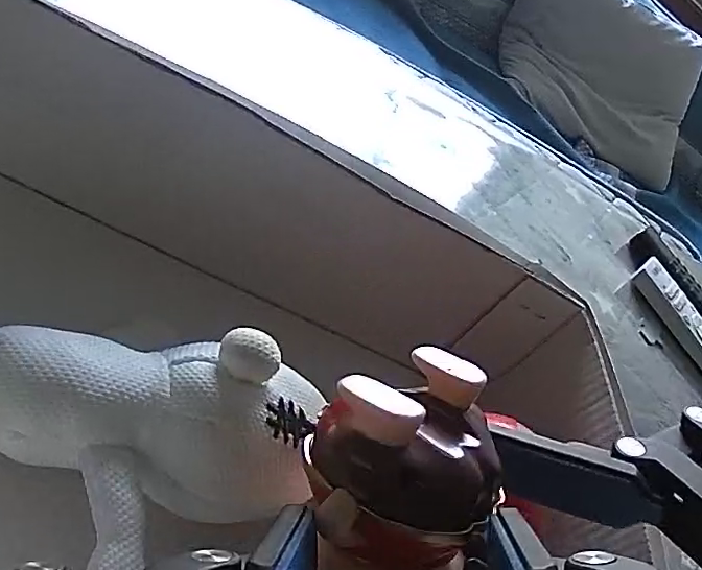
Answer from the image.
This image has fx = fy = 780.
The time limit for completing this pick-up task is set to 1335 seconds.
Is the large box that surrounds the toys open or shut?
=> The box is open, with its interior visible.
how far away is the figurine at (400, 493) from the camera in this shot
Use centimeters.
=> 14.4 cm.
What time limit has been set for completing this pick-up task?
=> The time limit has been set to 1335 seconds.
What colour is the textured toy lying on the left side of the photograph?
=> White
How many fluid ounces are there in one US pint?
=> 16 US fluid ounces
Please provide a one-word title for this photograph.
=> Gripping
